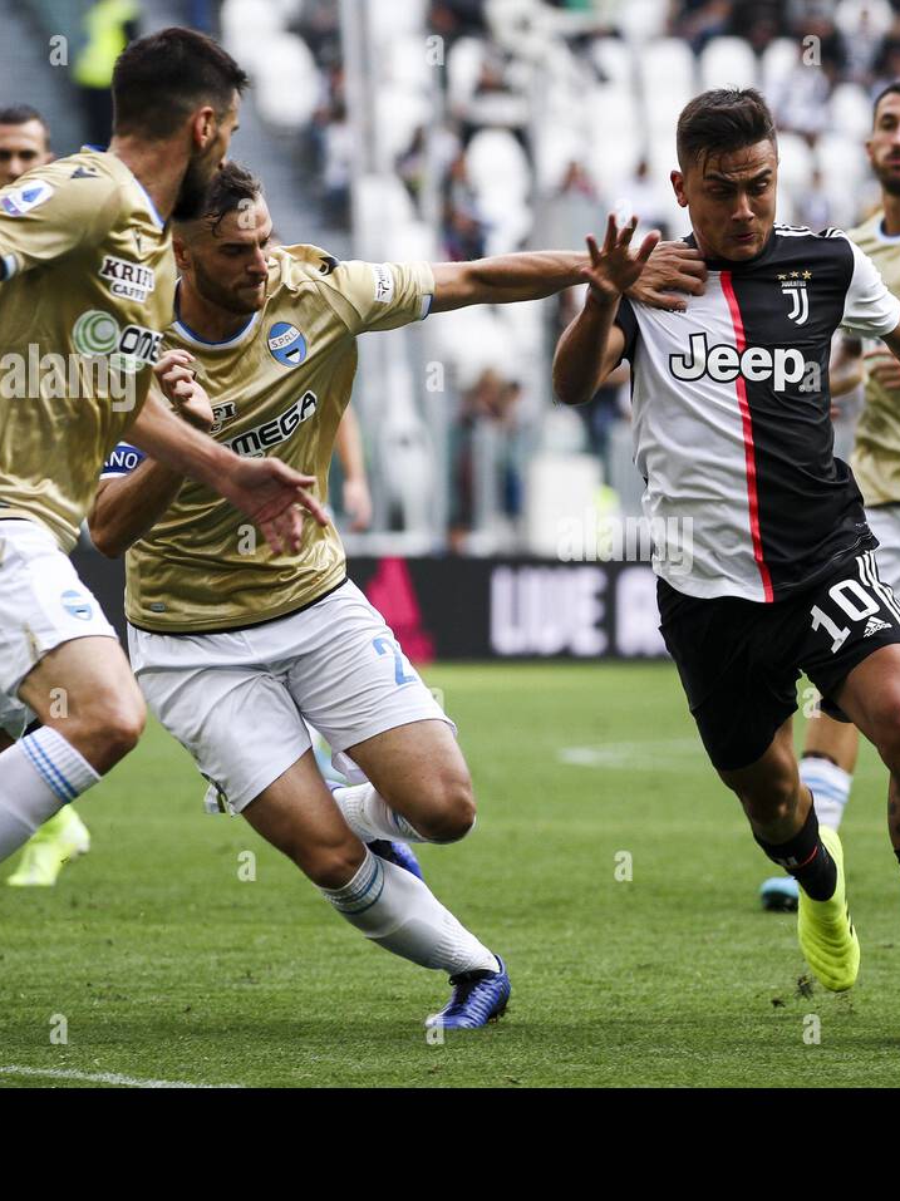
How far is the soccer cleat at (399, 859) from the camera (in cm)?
648.0
